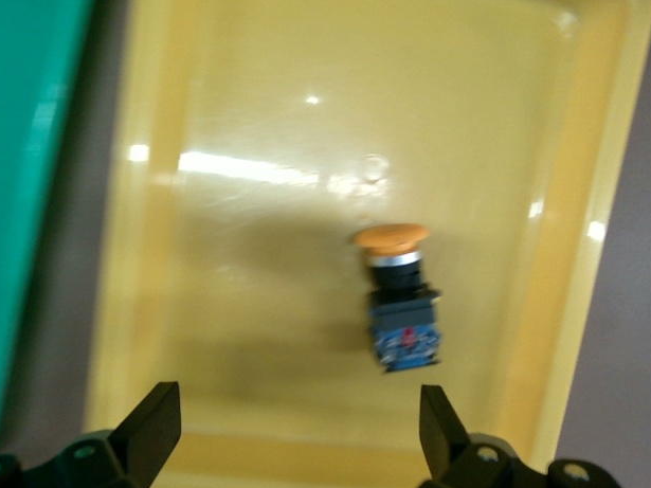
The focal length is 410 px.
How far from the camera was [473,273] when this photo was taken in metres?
0.254

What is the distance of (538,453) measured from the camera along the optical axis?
244 millimetres

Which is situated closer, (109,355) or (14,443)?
(109,355)

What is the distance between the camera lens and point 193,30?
0.221 metres

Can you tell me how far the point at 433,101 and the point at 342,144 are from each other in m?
0.060

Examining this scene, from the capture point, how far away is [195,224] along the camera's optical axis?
235 millimetres

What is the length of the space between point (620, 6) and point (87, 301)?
337mm

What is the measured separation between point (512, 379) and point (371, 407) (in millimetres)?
93

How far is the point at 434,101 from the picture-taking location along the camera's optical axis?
24.0 cm

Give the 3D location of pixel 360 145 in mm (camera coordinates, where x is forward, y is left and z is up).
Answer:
(239, -20, 57)

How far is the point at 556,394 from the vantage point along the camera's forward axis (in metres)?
0.240

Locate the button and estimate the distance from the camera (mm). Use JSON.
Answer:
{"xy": [397, 297], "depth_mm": 226}

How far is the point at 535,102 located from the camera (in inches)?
9.65

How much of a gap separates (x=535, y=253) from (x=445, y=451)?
17.8 centimetres

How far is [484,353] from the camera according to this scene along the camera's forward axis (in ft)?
0.854

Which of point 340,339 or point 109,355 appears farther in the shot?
point 340,339

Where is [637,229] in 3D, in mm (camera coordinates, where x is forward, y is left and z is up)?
(261, -203, 10)

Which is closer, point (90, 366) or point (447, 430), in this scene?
point (447, 430)

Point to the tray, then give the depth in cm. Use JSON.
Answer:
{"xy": [254, 118], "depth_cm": 23.2}
